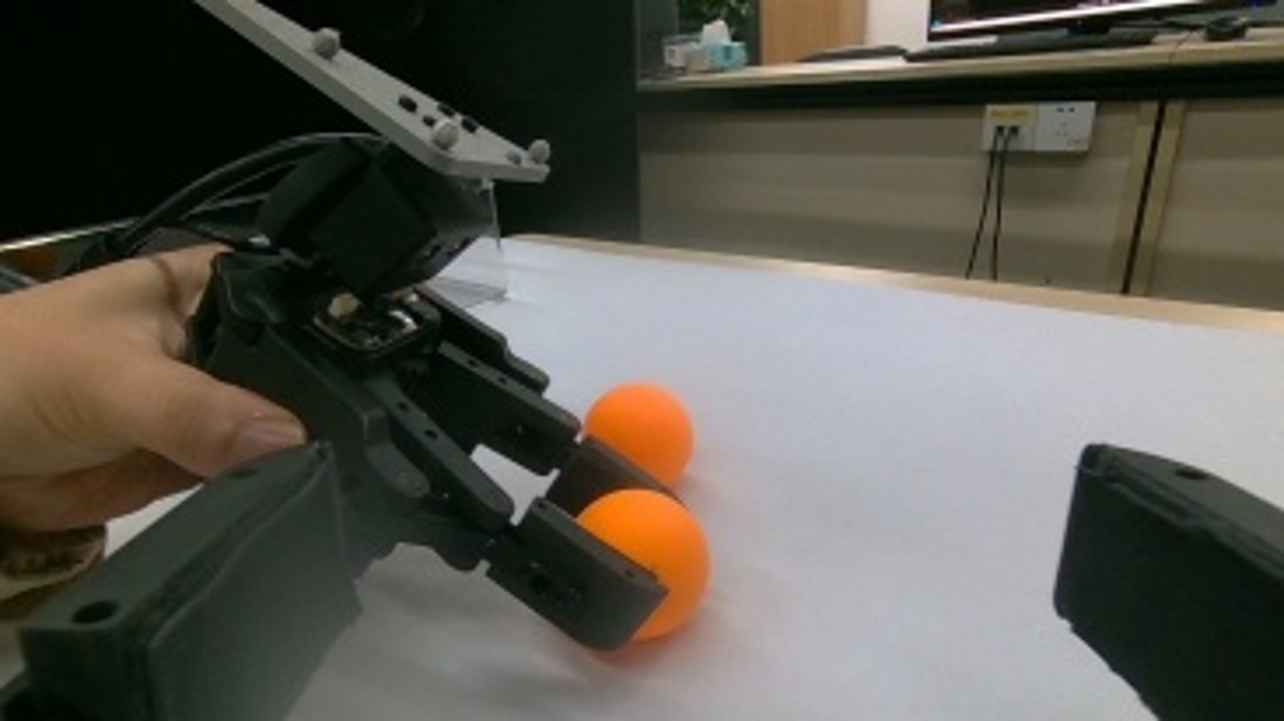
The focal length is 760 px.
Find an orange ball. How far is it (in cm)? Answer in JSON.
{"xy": [638, 519], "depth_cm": 19.4}
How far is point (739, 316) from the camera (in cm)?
43.7
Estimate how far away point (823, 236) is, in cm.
168.3
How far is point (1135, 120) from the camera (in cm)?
124.1
